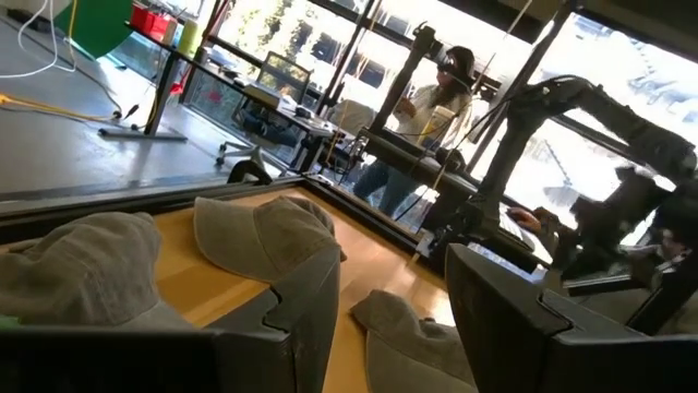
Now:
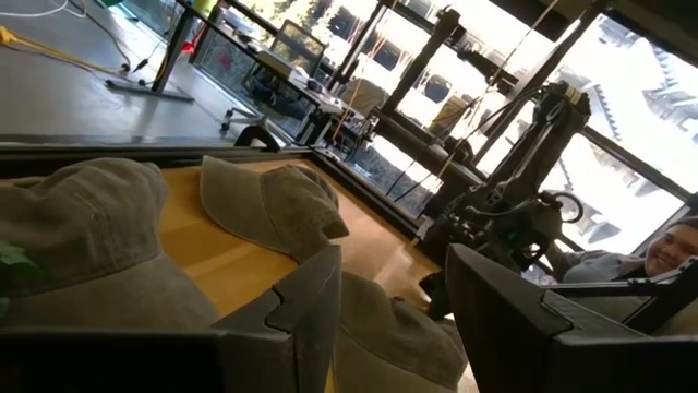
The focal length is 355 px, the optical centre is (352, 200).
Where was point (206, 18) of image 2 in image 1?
[192, 59]
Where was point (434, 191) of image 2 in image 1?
[431, 204]
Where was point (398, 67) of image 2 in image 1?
[384, 84]
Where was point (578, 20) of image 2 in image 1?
[552, 21]
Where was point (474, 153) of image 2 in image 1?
[467, 161]
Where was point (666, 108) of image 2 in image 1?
[652, 94]
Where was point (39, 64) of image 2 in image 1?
[33, 121]
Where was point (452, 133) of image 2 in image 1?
[442, 144]
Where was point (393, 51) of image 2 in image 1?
[377, 70]
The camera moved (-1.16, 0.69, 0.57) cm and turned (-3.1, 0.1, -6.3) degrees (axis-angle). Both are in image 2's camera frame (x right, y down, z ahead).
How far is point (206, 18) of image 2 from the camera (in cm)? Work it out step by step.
Match in image 1: (192, 59)
Lens distortion: small
Corrected for the turn = (192, 59) rotated by (3.1, -0.1, 6.3) degrees = (205, 19)
Shift in x = 205 - 206 = -1 px, too small to triangulate
Estimated depth: about 231.7 cm
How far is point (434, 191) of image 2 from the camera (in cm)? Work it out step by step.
Match in image 1: (431, 204)
Lens distortion: small
Corrected for the turn = (431, 204) rotated by (3.1, -0.1, 6.3) degrees = (431, 193)
Shift in x = 431 - 434 = -3 px, too small to triangulate
Estimated depth: about 123.6 cm
